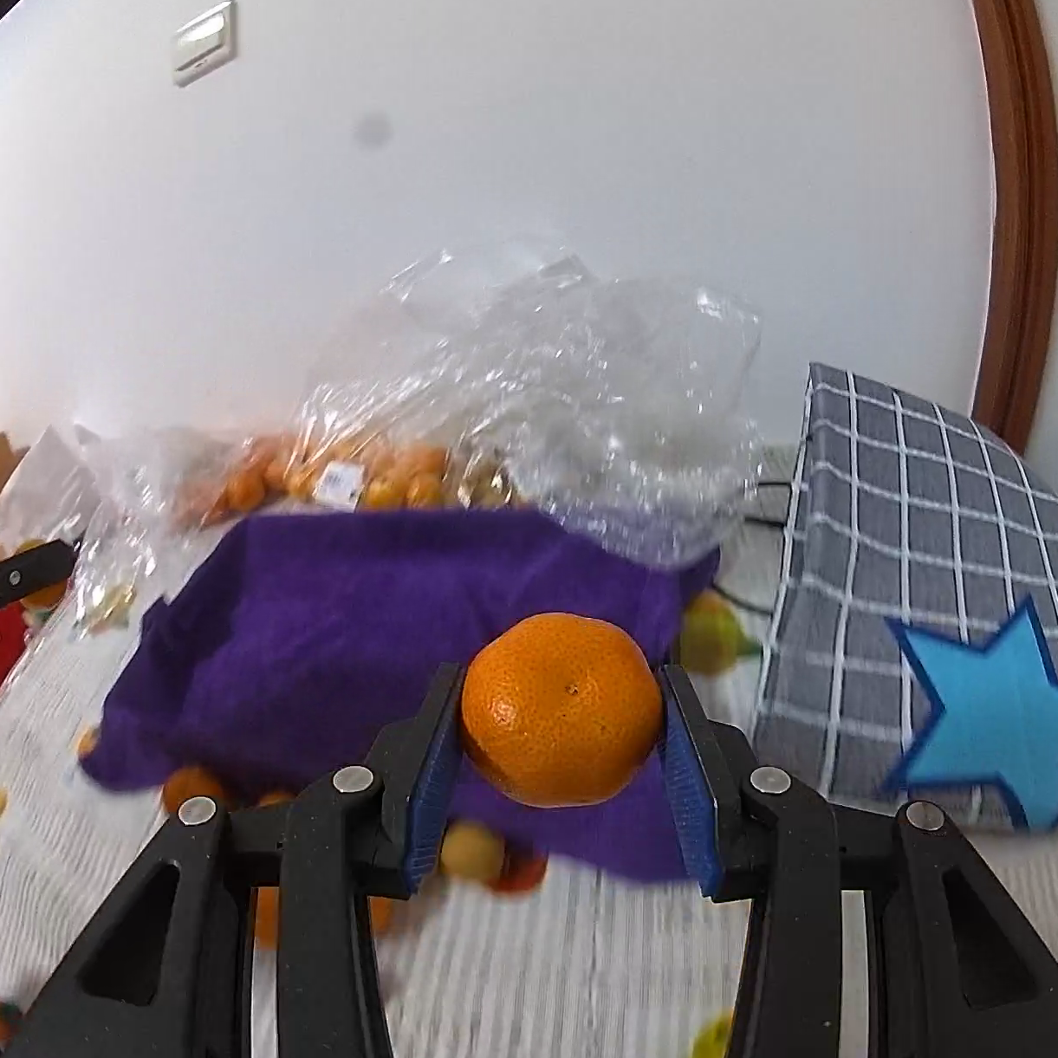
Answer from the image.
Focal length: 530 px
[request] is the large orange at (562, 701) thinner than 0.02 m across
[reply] No.
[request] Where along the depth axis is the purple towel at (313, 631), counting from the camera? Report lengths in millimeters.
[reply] About 322 mm.
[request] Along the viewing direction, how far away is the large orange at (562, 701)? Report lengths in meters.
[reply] About 0.10 m.
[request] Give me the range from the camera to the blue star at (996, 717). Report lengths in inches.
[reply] About 8 in.
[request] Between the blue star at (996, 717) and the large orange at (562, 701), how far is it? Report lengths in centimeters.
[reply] About 26 cm.
